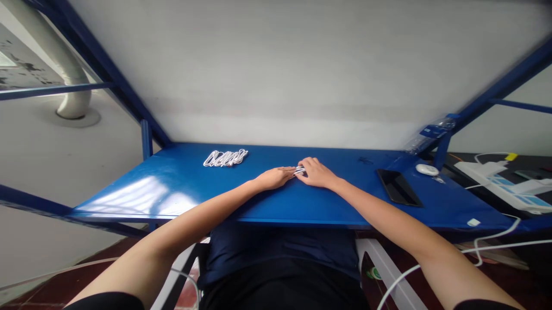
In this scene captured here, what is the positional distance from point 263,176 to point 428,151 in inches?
30.79

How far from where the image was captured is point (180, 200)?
83.5cm

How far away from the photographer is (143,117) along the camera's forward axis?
0.52 meters

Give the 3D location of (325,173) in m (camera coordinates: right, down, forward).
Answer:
(0.134, 0.074, 0.410)

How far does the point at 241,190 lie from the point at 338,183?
10.39 inches

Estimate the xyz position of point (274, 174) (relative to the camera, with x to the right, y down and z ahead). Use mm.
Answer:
(-17, 75, 400)

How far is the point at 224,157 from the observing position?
1.728 feet

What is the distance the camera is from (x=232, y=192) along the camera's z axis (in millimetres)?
339

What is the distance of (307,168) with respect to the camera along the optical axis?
0.41 metres

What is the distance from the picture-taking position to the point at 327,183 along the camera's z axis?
0.39m

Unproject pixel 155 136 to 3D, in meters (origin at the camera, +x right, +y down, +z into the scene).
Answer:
(-0.520, -0.103, 0.575)

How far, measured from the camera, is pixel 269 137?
56.7 cm

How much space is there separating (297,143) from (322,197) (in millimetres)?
299

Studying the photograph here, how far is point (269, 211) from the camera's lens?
35.8 centimetres

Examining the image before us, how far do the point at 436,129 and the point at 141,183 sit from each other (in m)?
1.23

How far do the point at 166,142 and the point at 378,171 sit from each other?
2.909 feet

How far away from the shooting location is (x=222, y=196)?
1.068ft
